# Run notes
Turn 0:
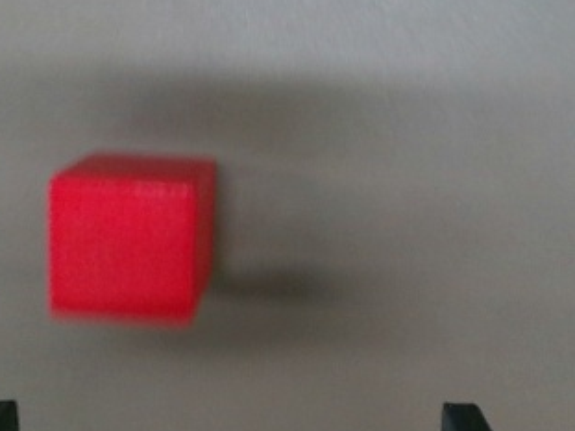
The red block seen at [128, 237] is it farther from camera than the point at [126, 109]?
No

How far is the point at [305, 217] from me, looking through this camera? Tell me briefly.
Estimated at 28.0 centimeters.

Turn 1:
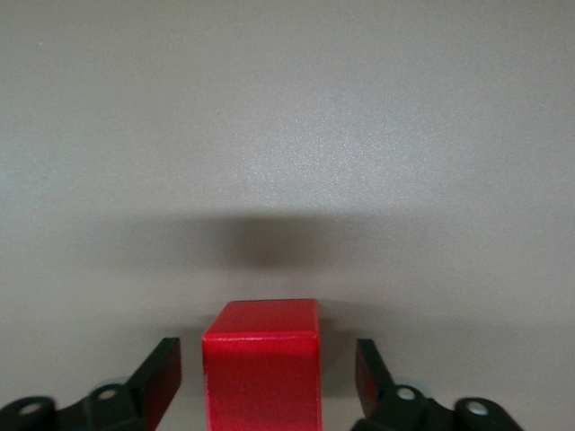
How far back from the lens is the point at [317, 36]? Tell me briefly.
Depth: 18.1 centimeters.

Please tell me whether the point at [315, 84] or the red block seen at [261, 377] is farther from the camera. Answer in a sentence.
The point at [315, 84] is further away.

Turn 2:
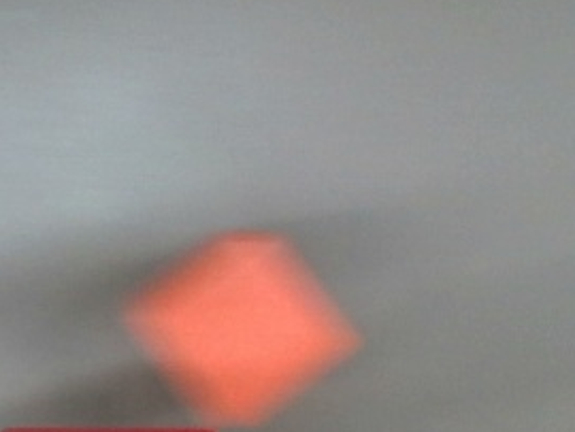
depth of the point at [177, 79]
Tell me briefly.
Estimated at 32.3 centimeters.

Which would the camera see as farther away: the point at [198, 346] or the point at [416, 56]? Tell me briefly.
The point at [416, 56], by depth.

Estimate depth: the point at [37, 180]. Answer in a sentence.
The point at [37, 180] sits about 31.0 centimeters away.

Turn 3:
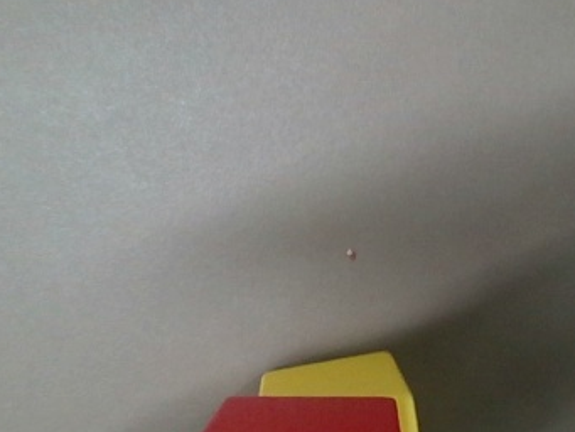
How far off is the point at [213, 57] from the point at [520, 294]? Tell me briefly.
Looks like 14.5 centimeters.

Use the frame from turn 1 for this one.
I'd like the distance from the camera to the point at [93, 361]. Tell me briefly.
About 19.6 centimeters.

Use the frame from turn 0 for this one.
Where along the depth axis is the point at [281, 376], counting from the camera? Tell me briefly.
About 29.7 centimeters from the camera.

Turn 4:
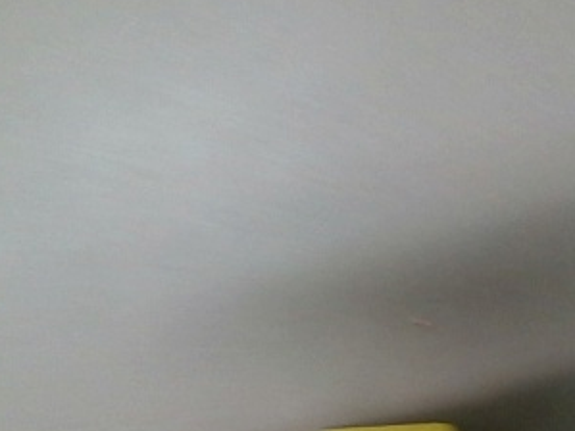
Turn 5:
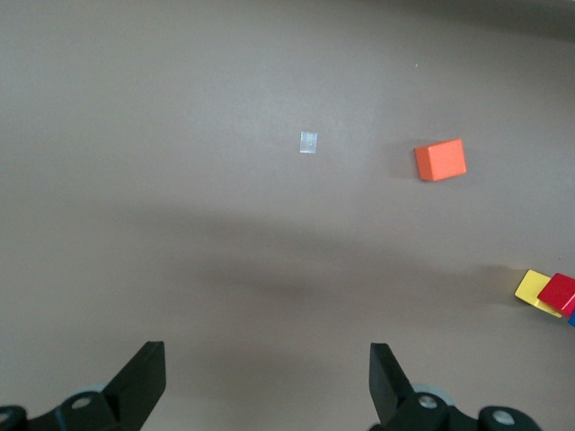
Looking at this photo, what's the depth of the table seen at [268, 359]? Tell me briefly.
57.4 centimeters from the camera.

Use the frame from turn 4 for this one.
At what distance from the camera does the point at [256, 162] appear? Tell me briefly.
27.7 centimeters, roughly.

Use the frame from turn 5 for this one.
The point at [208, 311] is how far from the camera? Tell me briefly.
Roughly 55.5 centimeters from the viewpoint.

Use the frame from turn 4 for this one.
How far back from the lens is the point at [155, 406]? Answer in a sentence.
The depth is 28.1 centimeters.

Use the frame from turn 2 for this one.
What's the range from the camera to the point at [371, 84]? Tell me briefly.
Looks like 34.1 centimeters.

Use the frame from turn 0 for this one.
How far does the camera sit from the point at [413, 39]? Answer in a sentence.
It's roughly 26.2 centimeters from the lens.

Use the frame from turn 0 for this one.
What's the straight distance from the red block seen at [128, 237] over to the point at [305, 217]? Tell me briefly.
About 7.8 centimeters.

